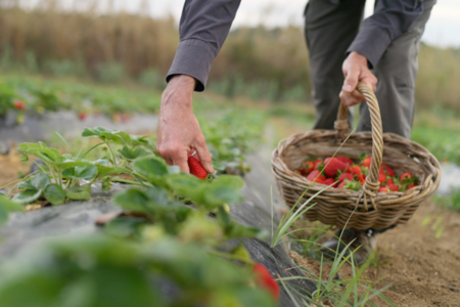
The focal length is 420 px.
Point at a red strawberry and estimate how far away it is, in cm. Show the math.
Pixel: (266, 279)
Edge pixels: (255, 264), (278, 297)
Size in the image = √((278 − 255)² + (297 − 264)²) = 40 px
True size ≈ 4.5 cm
Distance = focal length × true size ÷ size in the image = 420 × 4.5 ÷ 40 = 47.2 cm
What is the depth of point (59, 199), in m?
0.56
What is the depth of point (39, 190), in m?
0.56
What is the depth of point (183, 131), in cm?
63.8
